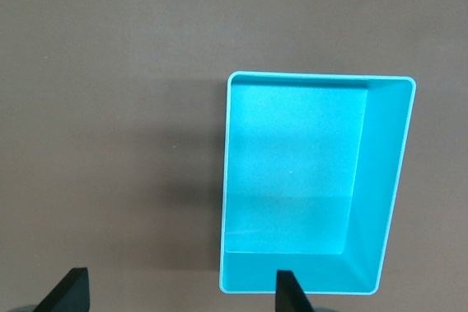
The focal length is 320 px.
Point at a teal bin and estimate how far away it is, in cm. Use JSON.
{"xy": [376, 210], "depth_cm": 47.4}
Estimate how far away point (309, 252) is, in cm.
57.2
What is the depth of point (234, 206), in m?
0.549
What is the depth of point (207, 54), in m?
0.485
